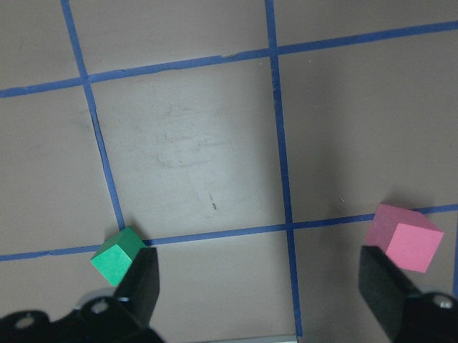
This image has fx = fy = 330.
Q1. Next target the green cube at pixel (115, 255): what gripper-frame move gets the fingertips there? No need to be exact.
A1. 17 centimeters left, 13 centimeters down, 25 centimeters forward.

